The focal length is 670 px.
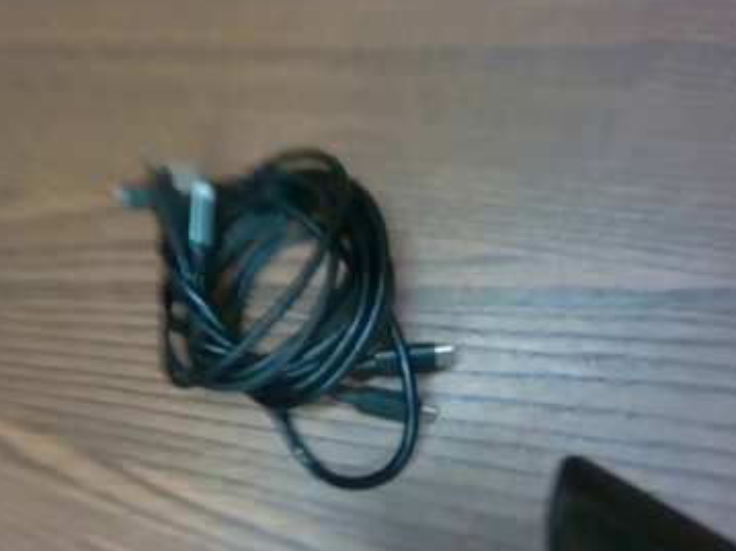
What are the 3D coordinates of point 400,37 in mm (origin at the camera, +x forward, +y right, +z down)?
(319, 15, -113)

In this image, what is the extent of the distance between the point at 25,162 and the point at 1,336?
0.10 metres

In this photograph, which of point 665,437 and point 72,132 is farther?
point 72,132

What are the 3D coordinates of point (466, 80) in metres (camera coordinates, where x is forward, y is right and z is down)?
(0.308, 0.043, -0.088)

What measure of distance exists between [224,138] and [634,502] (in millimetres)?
274

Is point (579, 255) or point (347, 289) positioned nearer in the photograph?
point (347, 289)

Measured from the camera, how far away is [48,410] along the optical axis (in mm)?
300

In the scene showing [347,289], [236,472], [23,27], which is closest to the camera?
[347,289]

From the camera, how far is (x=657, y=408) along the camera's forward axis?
26.1 cm

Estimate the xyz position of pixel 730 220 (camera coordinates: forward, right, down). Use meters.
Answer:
(0.274, 0.133, -0.021)

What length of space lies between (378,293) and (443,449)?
68 mm

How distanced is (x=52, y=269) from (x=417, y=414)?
0.639 ft

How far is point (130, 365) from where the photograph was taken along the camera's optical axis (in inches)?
11.76

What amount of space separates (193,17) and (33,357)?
0.651 ft

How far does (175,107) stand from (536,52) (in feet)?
0.57

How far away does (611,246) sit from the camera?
0.914ft

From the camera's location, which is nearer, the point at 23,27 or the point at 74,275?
the point at 74,275

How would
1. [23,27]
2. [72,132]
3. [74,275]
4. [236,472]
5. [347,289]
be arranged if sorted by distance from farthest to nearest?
[23,27]
[72,132]
[74,275]
[236,472]
[347,289]

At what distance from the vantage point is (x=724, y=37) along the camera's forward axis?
29.3 cm

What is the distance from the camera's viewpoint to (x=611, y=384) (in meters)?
0.27

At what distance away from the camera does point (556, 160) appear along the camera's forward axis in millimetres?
291

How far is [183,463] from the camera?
0.928 ft

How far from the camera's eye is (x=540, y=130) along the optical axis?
29.5cm
